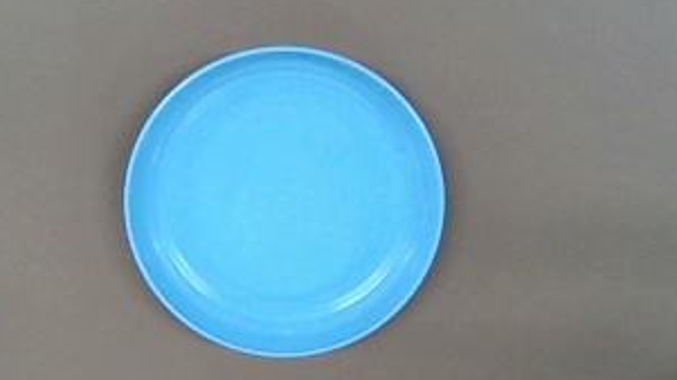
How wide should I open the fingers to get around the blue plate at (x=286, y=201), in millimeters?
It's about 204 millimeters across.

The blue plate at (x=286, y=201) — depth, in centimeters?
About 56.3 centimeters.

